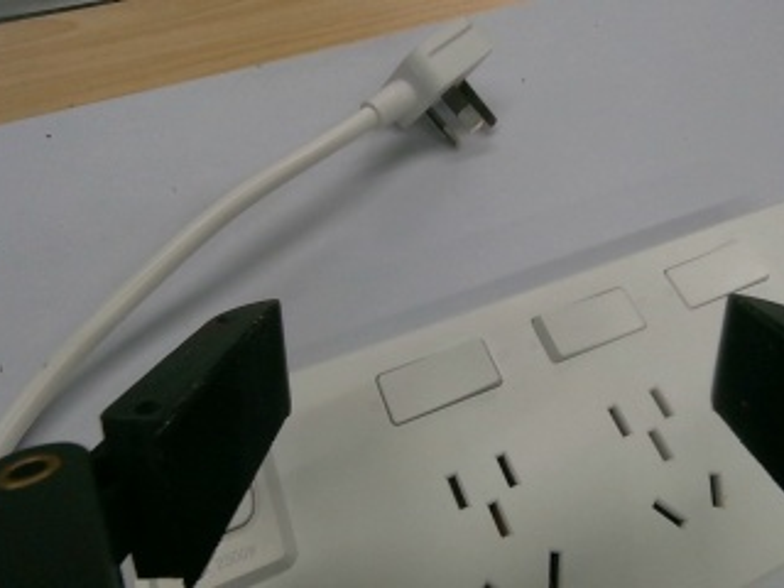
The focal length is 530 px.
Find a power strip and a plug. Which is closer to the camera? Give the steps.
Power strip: pixel (508, 452), depth ≈ 12.8 cm
Plug: pixel (425, 91), depth ≈ 18.4 cm
Compare the depths: 12.8 < 18.4
Answer: power strip
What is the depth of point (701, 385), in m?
0.139
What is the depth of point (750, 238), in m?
0.164
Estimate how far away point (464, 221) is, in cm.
19.1
